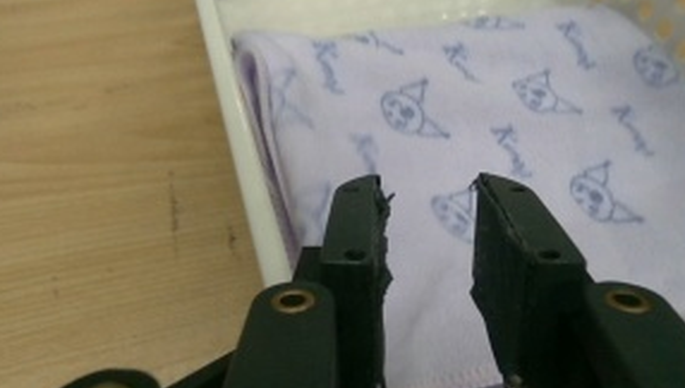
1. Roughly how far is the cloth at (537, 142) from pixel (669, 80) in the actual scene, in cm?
7.4
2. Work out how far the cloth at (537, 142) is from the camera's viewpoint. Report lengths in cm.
20.2
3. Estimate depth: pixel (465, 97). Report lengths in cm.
21.1
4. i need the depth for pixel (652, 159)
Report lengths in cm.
19.8
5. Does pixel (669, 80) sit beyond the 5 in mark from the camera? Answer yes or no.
Yes.
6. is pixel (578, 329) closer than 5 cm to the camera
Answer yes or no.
No.
